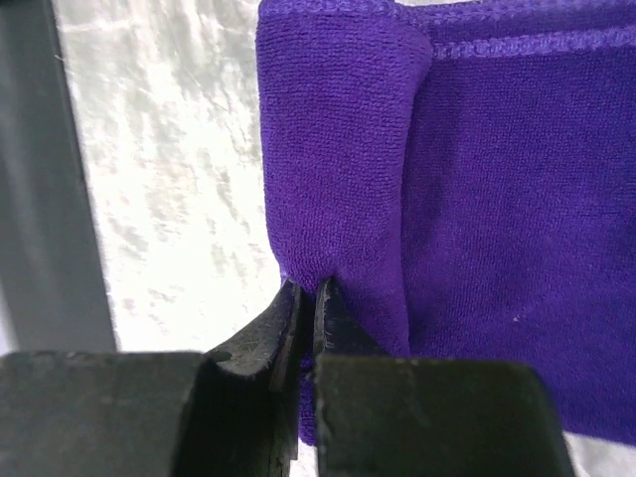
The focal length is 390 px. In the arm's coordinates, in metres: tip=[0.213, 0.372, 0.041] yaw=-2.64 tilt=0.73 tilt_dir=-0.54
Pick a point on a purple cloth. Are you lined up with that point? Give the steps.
Purple cloth: at (449, 144)
Where the gripper would land if lowered vertically: (339, 264)
Gap right in the image ≈ 0.044 m
Gap up in the image ≈ 0.052 m
Image right, in the arm's axes = (cos(yaw), sin(yaw)) = (cos(-2.64), sin(-2.64)) = (-0.877, -0.481)
Image up, in the arm's axes = (-sin(yaw), cos(yaw)) = (0.481, -0.877)
Move = gap right × image right + gap up × image up = 0.044 × (-0.877, -0.481) + 0.052 × (0.481, -0.877) = (-0.014, -0.067) m
Goal = tip + move = (0.213, 0.372) + (-0.014, -0.067) = (0.199, 0.305) m
Distance to move = √((-0.014)² + (-0.067)²) = 0.068 m
Lined up (within 0.02 m)? 0.068 ≥ 0.02, so no
